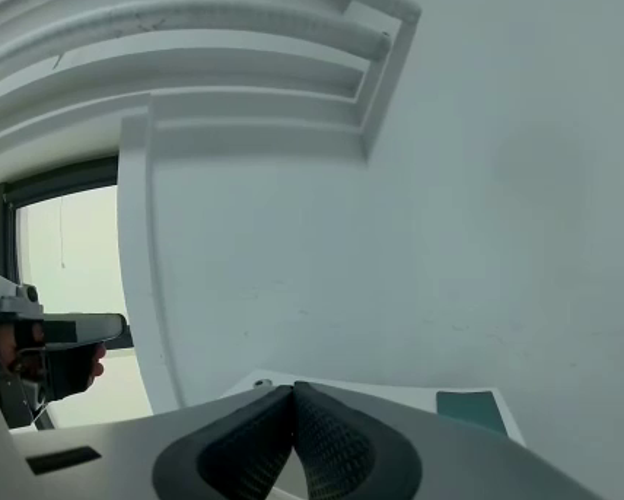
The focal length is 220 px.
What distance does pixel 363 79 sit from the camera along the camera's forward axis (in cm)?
93.2

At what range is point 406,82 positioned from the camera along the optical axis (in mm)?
707

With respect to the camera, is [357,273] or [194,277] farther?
[357,273]

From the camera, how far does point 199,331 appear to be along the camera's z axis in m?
0.702

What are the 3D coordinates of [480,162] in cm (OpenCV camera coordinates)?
(45.9, -24.8, 51.4)

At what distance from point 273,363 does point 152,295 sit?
0.516 m

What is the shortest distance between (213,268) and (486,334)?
90.1cm

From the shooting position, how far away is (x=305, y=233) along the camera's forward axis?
34.55 inches

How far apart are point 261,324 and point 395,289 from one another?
56.6cm

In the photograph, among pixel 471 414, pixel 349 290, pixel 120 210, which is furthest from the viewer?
pixel 349 290

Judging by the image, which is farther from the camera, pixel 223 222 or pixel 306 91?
pixel 306 91

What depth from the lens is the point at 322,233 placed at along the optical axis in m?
0.904

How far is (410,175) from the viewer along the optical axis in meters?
0.768

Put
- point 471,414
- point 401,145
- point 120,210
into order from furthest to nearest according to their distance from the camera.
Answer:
point 401,145
point 120,210
point 471,414

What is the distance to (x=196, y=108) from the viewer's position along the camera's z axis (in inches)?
29.96

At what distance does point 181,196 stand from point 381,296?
3.046ft

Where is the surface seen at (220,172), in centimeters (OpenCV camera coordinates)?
(-33.9, -29.8, 77.9)

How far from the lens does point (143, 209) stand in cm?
63.8

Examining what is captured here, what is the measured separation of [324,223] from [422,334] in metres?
0.581

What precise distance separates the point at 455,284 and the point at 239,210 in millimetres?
779

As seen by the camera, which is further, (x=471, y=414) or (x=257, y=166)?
(x=257, y=166)

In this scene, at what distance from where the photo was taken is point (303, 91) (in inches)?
37.02

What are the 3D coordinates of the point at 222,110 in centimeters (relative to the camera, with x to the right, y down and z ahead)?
(-35.8, -58.5, 80.0)
